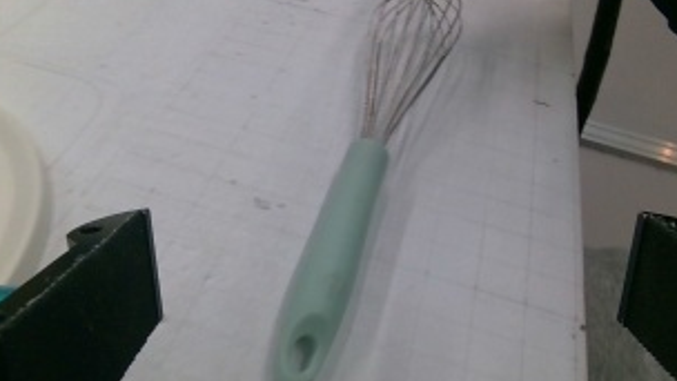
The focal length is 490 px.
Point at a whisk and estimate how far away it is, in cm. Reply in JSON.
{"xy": [417, 14], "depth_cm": 37.6}
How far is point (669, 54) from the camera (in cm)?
122.8
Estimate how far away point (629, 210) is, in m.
1.109
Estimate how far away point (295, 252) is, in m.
0.230
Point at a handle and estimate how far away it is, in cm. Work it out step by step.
Pixel: (326, 270)
Endpoints: (302, 258), (356, 280)
Size in the image = √((356 − 302)² + (280 − 258)²) = 58 px
Actual size ≈ 2.5 cm
Distance from the camera = focal length × actual size ÷ size in the image = 490 × 2.5 ÷ 58 = 21.1 cm
